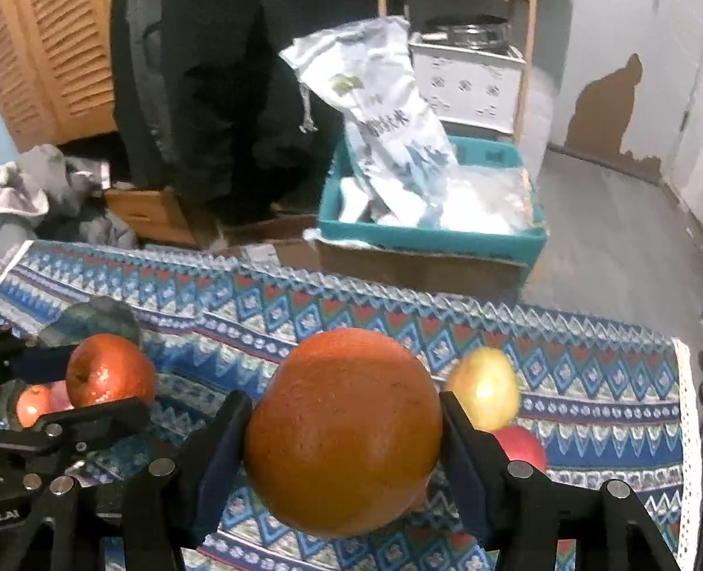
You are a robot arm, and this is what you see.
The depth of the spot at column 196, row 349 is 35 cm.
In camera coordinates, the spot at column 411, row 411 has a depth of 8 cm.
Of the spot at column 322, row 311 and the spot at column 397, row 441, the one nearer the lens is the spot at column 397, row 441.
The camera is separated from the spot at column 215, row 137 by 56 cm.
